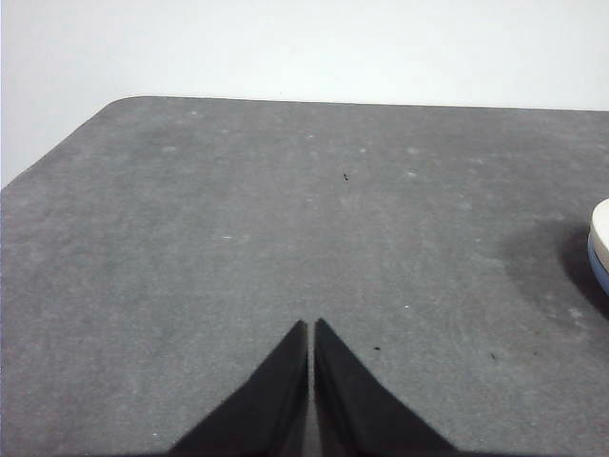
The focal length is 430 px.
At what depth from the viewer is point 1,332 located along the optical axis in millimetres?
270

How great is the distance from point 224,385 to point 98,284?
5.18 inches

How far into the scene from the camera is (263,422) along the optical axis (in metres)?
0.074

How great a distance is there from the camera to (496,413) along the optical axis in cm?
23.8

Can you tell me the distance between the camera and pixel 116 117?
0.602m

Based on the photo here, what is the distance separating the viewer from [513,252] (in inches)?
14.41

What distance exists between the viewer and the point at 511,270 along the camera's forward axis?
13.59 inches

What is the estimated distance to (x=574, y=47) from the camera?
0.655 m

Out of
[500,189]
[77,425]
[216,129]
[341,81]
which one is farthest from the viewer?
[341,81]

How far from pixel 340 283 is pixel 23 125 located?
0.643m

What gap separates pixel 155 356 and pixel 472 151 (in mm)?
448

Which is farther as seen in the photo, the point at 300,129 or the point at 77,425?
the point at 300,129

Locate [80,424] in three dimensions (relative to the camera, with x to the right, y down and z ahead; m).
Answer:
(-0.118, 0.100, 0.222)

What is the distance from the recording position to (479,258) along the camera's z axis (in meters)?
0.357

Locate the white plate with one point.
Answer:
(600, 221)

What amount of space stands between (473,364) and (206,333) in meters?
0.167

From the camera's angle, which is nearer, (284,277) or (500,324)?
(500,324)

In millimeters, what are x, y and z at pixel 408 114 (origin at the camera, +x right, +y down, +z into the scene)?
(149, -175, 663)
